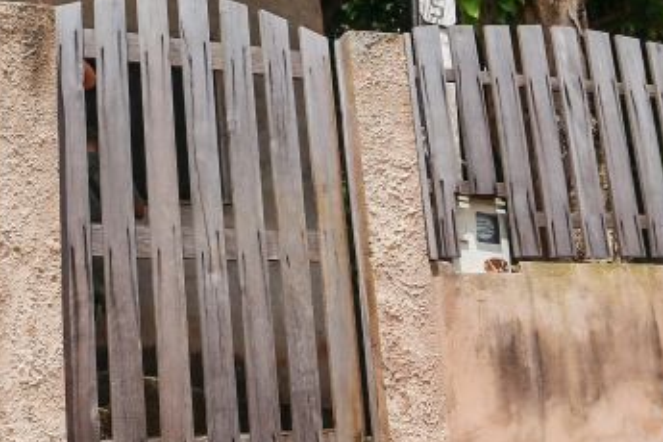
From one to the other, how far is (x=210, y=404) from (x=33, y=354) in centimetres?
73

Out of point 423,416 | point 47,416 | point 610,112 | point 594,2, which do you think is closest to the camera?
point 47,416

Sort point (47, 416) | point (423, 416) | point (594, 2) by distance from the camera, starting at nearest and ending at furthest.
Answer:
point (47, 416), point (423, 416), point (594, 2)

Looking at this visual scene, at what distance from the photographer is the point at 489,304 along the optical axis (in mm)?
4354

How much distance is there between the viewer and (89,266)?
12.1 ft

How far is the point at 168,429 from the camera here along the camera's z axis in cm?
369

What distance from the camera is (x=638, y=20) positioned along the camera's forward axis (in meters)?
10.7

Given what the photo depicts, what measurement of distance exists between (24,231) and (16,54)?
0.72 m

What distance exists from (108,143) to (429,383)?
63.6 inches

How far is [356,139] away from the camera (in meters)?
4.29

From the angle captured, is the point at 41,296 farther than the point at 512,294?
No

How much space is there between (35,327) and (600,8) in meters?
9.47

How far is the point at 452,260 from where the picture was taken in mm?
4357

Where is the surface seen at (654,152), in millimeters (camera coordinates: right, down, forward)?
(1536, -322, 5049)

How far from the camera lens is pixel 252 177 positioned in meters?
4.13

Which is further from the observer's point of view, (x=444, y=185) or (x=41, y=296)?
(x=444, y=185)

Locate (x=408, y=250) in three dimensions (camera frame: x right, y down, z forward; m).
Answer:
(0.31, 0.13, 4.23)

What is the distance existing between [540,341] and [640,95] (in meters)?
1.47

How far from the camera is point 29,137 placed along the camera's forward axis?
3.66 meters

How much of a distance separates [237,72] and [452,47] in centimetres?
109

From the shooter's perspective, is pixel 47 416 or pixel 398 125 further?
pixel 398 125

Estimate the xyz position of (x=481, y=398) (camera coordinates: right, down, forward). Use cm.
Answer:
(61, 74, 422)

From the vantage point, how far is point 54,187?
3.65m
